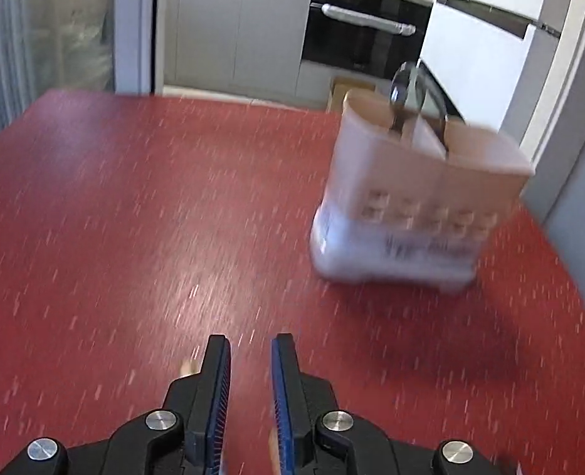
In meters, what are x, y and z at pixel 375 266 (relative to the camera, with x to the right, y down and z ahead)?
(0.067, 0.023, 0.308)

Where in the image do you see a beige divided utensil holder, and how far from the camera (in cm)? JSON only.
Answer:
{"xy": [418, 207], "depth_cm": 27.1}

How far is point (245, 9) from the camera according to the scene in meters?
1.70

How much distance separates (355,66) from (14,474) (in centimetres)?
203.2

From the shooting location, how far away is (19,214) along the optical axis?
30.4cm

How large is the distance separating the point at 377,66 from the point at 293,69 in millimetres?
430

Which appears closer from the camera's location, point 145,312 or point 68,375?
point 68,375

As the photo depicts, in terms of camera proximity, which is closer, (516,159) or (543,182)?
(516,159)

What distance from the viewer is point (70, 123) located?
456 millimetres

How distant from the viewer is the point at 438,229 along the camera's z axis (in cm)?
28.5

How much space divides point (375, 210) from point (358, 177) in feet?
0.11

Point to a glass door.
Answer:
[10, 7]

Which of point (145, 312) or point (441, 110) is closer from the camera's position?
point (145, 312)

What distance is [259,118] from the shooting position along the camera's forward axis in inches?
21.28

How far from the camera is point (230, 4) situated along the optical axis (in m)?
1.69

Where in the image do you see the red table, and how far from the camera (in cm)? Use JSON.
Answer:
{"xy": [73, 257], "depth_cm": 28.1}

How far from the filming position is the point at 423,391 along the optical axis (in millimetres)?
250

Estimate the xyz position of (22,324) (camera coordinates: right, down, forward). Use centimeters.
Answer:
(-19.1, 6.2, 22.3)

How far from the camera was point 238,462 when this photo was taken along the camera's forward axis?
19.2 centimetres

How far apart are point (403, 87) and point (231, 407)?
26.4 centimetres
